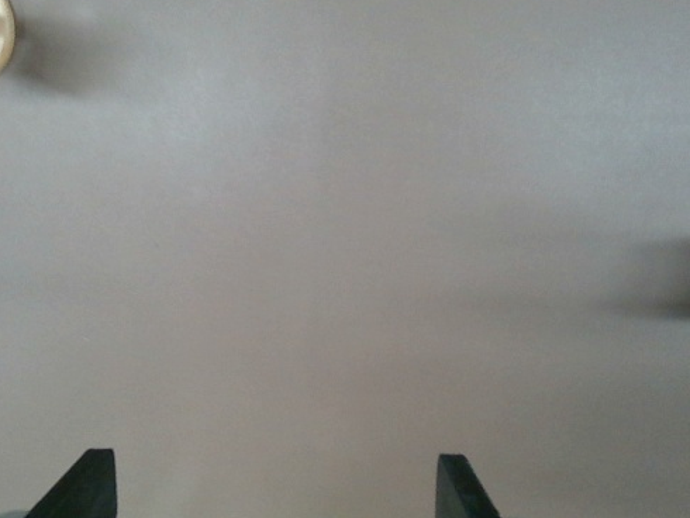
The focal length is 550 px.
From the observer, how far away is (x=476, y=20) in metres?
0.584

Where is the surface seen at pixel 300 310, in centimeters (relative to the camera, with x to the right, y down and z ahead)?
(-5.3, 6.1, 64.4)

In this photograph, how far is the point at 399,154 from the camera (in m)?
0.610

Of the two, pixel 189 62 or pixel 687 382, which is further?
pixel 687 382

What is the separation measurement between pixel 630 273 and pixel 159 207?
54.1cm

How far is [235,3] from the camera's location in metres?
0.584

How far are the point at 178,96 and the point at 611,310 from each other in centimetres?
54.7

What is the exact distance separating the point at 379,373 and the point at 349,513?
19.5 centimetres

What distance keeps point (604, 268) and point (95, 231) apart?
1.935ft

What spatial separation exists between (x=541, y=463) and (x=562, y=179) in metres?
0.344

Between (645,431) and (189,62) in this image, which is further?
(645,431)

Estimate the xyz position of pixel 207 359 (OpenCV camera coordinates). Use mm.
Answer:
(-169, 124, 658)

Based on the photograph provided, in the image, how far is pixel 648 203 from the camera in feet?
2.020

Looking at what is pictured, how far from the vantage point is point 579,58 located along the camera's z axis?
0.590 m

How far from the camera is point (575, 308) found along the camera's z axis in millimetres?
638

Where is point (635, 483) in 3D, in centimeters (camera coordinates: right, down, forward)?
(35.5, 27.5, 67.6)

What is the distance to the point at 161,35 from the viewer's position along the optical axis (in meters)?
0.591

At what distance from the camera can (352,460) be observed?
0.678 metres

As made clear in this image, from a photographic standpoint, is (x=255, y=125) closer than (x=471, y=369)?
Yes

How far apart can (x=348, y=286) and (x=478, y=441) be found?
9.87 inches

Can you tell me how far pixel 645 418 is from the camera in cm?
66.1
